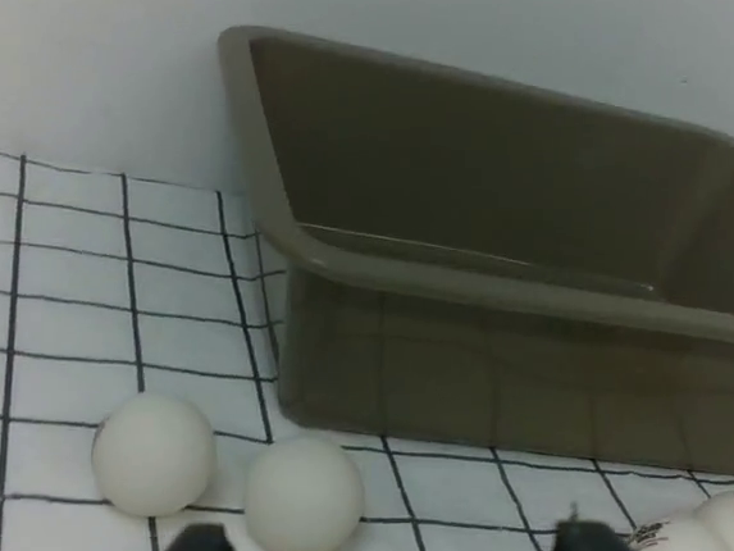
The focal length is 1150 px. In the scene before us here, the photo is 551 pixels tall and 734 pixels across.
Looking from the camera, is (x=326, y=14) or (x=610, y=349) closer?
(x=610, y=349)

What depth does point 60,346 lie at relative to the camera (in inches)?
17.47

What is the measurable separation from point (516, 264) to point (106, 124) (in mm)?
219

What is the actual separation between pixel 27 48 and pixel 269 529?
0.281 metres

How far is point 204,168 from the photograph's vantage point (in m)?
0.586

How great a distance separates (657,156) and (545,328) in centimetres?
22.7

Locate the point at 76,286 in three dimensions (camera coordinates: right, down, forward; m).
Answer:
(-0.121, 0.005, 0.483)

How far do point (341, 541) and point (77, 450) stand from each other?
0.097 meters

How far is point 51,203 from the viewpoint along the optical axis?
53.4 centimetres

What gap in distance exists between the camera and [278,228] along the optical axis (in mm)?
377

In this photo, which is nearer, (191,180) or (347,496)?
(347,496)

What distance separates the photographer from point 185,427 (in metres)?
0.369

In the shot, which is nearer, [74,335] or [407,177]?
[74,335]

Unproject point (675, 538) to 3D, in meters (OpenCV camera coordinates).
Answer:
(0.106, 0.090, 0.393)

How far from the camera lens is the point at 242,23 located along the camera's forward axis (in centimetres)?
55.1

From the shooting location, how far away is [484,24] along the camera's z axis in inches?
22.51

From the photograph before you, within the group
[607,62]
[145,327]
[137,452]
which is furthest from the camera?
[607,62]

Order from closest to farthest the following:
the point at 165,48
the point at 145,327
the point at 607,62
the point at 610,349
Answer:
1. the point at 610,349
2. the point at 145,327
3. the point at 165,48
4. the point at 607,62

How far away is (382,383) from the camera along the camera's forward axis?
0.429 metres

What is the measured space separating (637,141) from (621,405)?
0.636 ft

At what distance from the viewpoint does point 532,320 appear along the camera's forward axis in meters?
0.407

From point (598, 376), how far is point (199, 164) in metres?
0.246

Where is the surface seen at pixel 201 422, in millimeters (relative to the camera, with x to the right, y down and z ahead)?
(-54, 48, 377)
